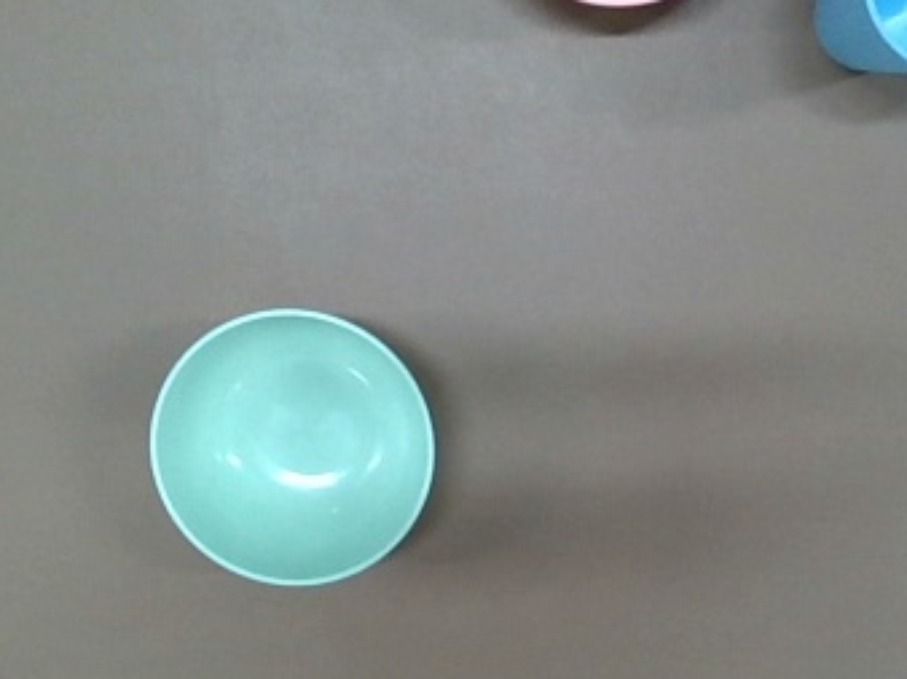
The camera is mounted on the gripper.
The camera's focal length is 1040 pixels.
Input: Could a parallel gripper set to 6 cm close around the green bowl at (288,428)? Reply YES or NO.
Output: NO
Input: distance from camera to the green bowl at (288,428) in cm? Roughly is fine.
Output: 54 cm
